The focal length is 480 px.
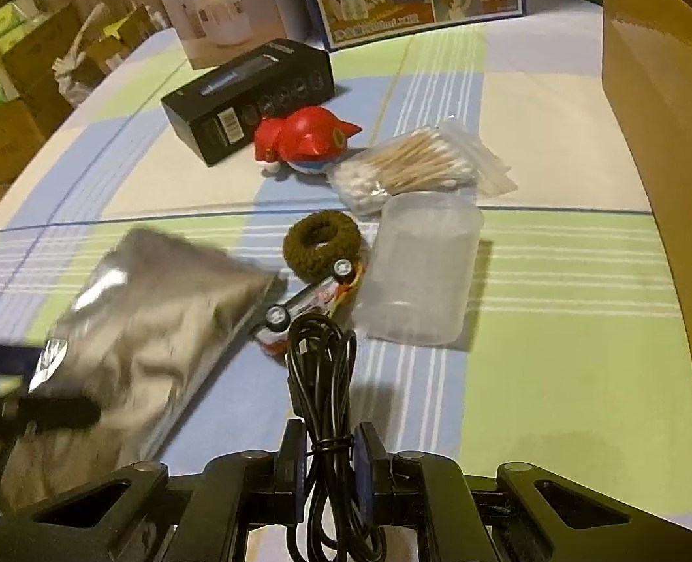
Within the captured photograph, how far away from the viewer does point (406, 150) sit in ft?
0.989

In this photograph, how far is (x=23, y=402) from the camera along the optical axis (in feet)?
0.500

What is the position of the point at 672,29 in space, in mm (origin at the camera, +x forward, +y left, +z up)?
(172, -155, 123)

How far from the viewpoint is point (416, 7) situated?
17.42 inches

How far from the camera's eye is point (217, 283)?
23.2 cm

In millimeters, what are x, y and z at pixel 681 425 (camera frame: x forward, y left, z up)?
(169, -147, -60)

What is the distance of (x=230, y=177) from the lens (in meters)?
0.358

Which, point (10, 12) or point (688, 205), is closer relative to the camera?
point (688, 205)

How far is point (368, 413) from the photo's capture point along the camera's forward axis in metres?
0.211

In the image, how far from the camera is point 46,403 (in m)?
0.165

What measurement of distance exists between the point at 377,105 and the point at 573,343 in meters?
0.253

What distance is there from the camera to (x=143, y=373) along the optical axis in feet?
0.685

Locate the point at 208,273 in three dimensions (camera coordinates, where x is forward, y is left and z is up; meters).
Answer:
(0.235, 0.068, 0.004)

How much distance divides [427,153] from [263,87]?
0.152 meters

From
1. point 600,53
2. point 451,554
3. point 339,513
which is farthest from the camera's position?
point 600,53

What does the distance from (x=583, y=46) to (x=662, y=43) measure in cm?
24.2

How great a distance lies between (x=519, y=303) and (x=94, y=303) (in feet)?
0.686

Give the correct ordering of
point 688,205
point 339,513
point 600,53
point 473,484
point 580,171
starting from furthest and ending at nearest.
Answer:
point 600,53 → point 580,171 → point 688,205 → point 339,513 → point 473,484

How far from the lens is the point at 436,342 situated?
0.225 m

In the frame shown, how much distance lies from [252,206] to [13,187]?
356 millimetres

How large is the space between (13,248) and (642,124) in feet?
1.692

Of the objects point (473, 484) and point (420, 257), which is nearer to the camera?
point (473, 484)
